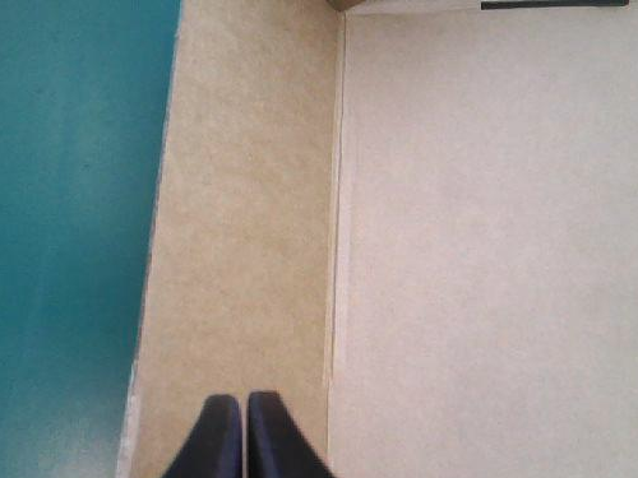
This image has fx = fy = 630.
(1) How far ahead of the fingertips is the teal-green cover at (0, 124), measured along the gripper's pointing direction, in centimetres?
Solution: 22.4cm.
(2) What is the lateral distance, with direction, from the gripper tips to the teal-green cover, in centimetres?
Solution: 11.8cm to the left.
(3) Should the gripper go up or down in the onboard camera view so it's aimed squarely at the teal-green cover?
Solution: Up.
